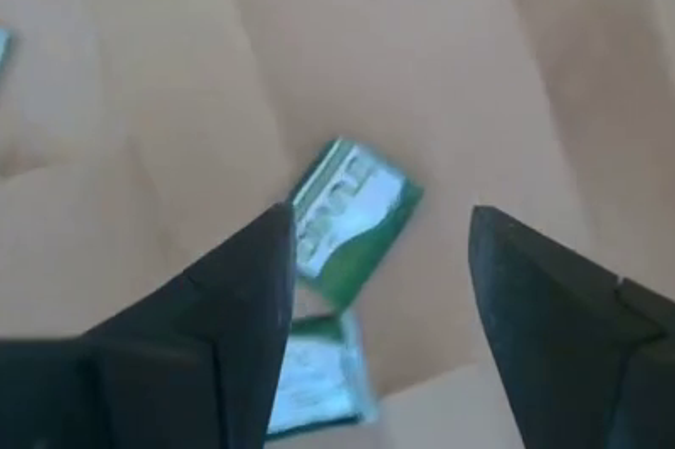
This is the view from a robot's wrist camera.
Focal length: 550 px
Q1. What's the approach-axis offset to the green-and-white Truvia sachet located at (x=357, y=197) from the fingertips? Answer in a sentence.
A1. The remaining forward travel before the fingers are even with the green-and-white Truvia sachet located at (x=357, y=197) is 0.074 m.

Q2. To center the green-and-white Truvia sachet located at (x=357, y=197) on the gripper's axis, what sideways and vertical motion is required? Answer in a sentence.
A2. The sideways and vertical offset from the gripper's axis to the green-and-white Truvia sachet located at (x=357, y=197) is 0.002 m left and 0.027 m down.

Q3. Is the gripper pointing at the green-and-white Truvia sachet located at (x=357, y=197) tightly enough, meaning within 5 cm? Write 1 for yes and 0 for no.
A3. 1

